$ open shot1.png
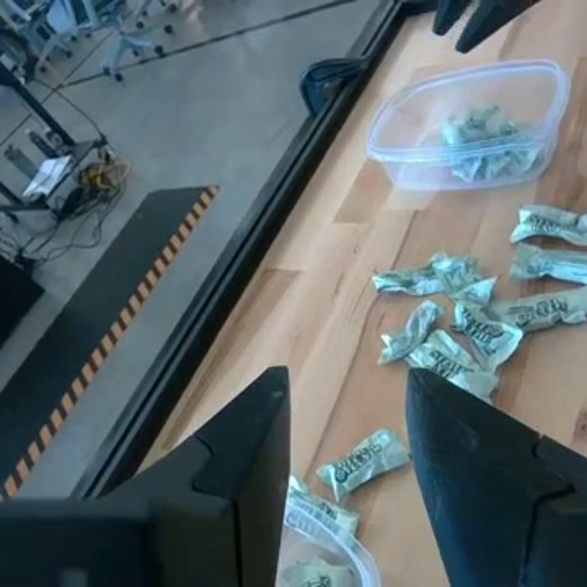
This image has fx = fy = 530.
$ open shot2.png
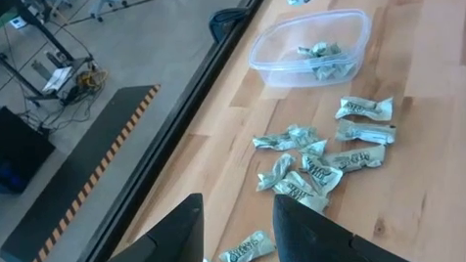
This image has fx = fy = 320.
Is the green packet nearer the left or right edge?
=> right
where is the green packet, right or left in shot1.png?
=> right
